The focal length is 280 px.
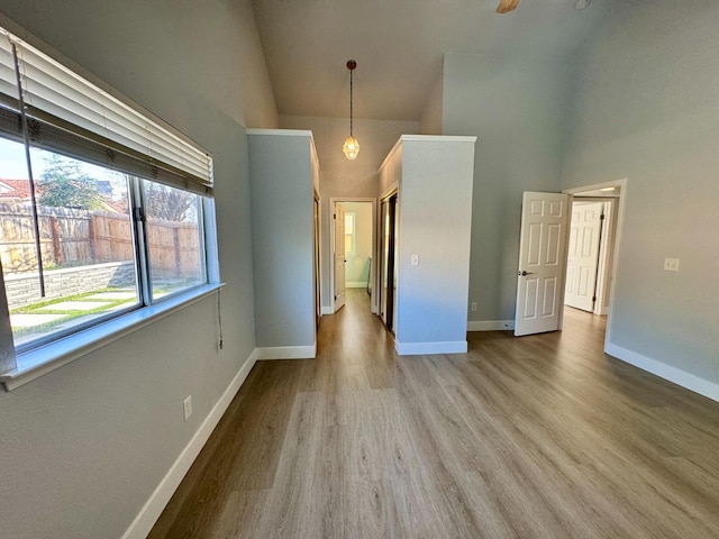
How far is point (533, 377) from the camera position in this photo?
2.68 m

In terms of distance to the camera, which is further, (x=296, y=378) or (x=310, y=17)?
(x=310, y=17)

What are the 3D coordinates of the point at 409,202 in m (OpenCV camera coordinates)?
(0.55, -0.73, 3.02)

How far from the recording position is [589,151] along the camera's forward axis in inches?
139

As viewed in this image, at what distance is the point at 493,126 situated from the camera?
378cm

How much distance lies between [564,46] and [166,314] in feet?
17.4

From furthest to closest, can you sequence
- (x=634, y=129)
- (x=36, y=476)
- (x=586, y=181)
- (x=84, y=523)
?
(x=586, y=181) > (x=634, y=129) > (x=84, y=523) > (x=36, y=476)

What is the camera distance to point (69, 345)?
0.91 m

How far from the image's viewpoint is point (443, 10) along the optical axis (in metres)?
3.12

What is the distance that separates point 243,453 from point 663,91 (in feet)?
15.9

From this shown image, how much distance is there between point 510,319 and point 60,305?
4.59 meters

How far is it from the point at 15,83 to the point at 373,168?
4.40 meters

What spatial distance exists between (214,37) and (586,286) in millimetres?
6429

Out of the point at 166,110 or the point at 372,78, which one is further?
the point at 372,78

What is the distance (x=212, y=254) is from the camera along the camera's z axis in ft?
6.71

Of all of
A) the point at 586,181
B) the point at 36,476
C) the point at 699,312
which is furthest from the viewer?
the point at 586,181

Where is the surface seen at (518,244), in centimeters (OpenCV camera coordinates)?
(231, -37, 400)

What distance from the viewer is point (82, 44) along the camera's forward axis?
959 mm

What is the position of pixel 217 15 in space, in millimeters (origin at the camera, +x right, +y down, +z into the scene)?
(-1065, -1906, 2062)

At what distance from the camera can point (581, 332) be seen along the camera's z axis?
3986mm

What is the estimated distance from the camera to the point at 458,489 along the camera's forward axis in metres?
1.49

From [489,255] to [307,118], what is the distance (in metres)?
3.68
